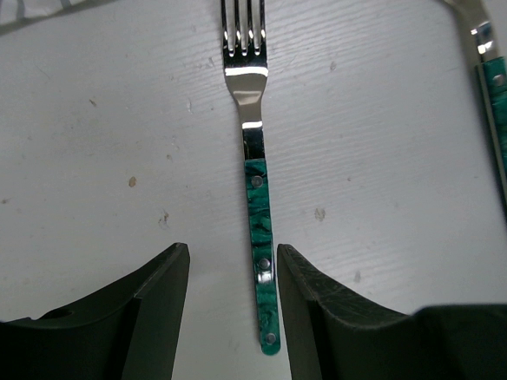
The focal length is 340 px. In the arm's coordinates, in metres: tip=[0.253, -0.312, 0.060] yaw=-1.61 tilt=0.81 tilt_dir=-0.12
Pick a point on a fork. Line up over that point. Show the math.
Fork: at (246, 69)
Going straight down, the gripper lands at: (227, 234)
Error right in the image: about 0.010 m
Error up in the image: about 0.091 m
Image right, in the arm's axes = (cos(yaw), sin(yaw)) = (cos(-1.61), sin(-1.61)) = (-0.039, -0.999)
Image up, in the arm's axes = (-sin(yaw), cos(yaw)) = (0.999, -0.039)
Move = error right * image right + error up * image up = 0.010 * (-0.039, -0.999) + 0.091 * (0.999, -0.039) = (0.091, -0.014) m
Target = tip + move = (0.253, -0.312) + (0.091, -0.014) = (0.344, -0.326) m
Length of the move = sqrt(0.091^2 + (-0.014)^2) = 0.092 m
Lined up already (within 0.02 m)? 0.092 >= 0.02, so no
